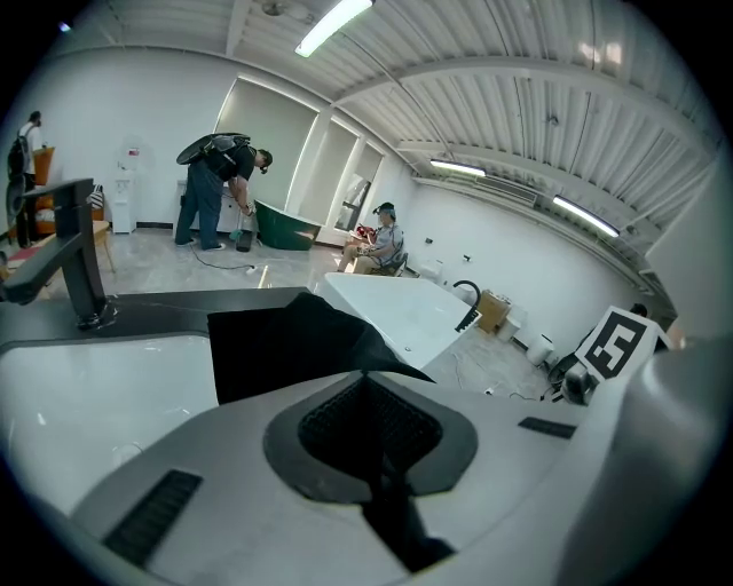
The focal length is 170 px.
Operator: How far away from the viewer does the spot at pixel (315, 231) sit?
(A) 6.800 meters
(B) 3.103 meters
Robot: (B) 3.103 meters
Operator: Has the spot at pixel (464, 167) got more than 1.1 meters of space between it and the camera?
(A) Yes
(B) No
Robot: (A) Yes
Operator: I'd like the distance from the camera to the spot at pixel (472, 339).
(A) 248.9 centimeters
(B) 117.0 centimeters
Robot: (A) 248.9 centimeters
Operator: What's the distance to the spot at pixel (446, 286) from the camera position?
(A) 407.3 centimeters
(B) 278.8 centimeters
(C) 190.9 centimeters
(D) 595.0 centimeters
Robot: (A) 407.3 centimeters
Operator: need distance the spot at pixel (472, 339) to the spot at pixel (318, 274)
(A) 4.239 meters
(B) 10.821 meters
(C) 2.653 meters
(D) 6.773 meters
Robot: (C) 2.653 meters
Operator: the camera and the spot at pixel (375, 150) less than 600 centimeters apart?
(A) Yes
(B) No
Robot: (A) Yes
